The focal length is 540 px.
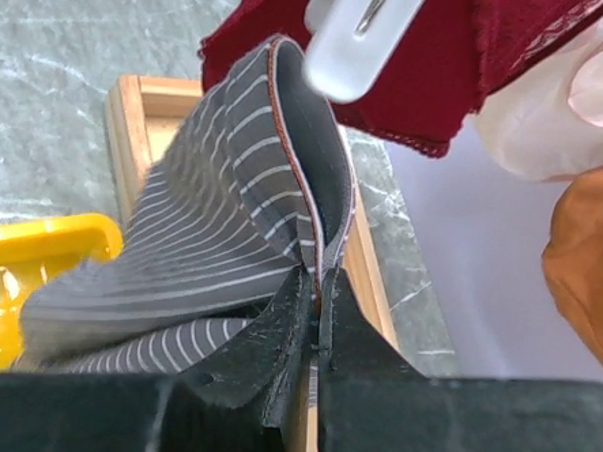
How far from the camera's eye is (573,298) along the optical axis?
1.465ft

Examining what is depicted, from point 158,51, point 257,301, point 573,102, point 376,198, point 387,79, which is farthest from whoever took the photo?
point 376,198

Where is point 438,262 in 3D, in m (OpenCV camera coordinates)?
(0.175, 0.046, 0.672)

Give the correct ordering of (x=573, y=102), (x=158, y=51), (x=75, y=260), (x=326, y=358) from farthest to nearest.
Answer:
(x=158, y=51)
(x=75, y=260)
(x=573, y=102)
(x=326, y=358)

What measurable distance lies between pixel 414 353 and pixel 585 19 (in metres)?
0.44

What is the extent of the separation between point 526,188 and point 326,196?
48.5 centimetres

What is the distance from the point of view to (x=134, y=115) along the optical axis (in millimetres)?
456

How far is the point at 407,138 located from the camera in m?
0.28

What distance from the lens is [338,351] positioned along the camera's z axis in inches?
3.42

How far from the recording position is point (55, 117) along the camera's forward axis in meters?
0.47

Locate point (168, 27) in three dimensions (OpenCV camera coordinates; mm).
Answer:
(-137, -205, 557)

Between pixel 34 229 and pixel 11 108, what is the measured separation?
5.29 inches

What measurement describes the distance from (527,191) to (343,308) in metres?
0.52

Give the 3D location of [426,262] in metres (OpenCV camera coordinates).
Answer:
(0.162, 0.047, 0.683)

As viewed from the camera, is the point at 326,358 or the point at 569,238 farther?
the point at 569,238

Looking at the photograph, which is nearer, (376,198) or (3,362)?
(3,362)

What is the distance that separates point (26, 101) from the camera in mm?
461

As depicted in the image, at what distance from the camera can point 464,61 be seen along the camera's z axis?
232 millimetres

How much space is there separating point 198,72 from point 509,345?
1.521 feet

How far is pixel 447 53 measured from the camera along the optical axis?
231mm

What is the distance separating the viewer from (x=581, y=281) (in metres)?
0.43

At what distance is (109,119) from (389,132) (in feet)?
0.98

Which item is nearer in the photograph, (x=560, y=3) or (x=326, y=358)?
(x=326, y=358)
